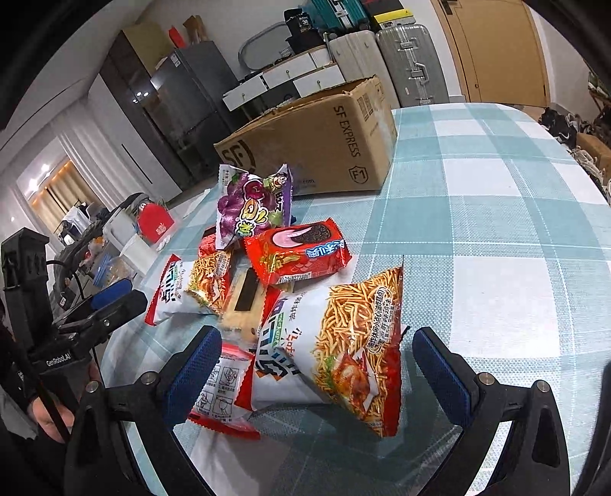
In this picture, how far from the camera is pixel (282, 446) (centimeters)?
approximately 10.4 cm

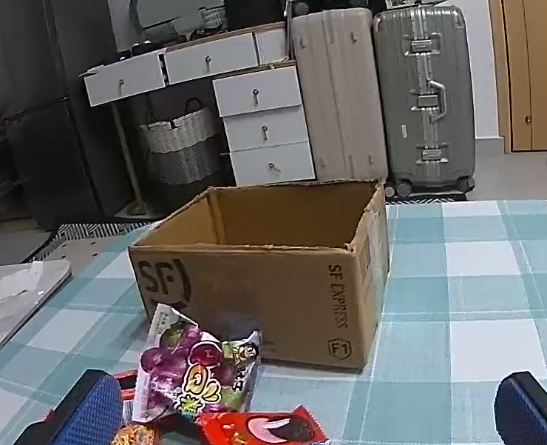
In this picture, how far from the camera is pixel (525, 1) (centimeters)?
approximately 174.7 cm

